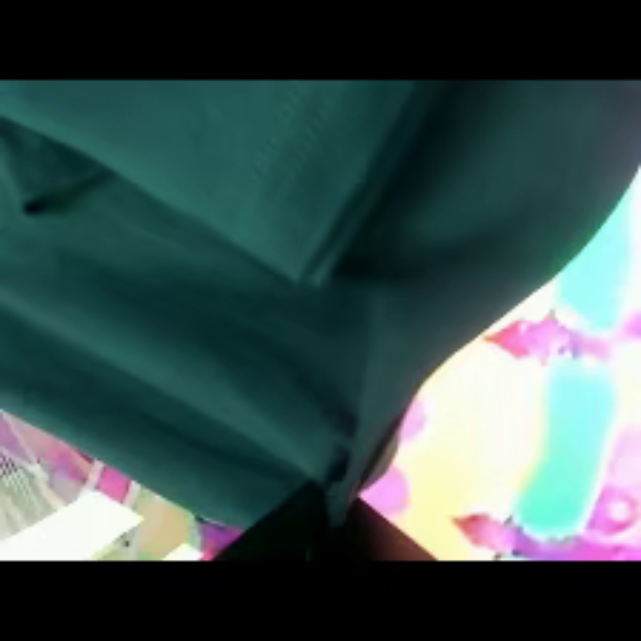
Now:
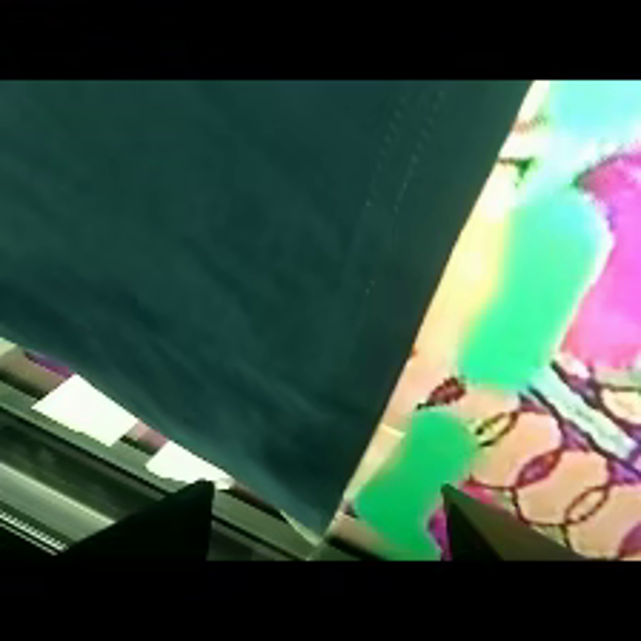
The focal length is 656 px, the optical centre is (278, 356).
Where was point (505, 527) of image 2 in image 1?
on the gripper
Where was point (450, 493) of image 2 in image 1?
on the gripper
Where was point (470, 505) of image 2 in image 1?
on the gripper
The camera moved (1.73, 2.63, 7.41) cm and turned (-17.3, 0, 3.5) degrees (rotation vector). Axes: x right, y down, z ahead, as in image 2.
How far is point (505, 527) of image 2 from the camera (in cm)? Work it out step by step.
Same point in image 1: it moves with the camera, so can't triangulate
Depth ≈ 13.1 cm
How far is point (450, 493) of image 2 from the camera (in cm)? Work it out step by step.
Same point in image 1: it moves with the camera, so can't triangulate
Depth ≈ 15.6 cm
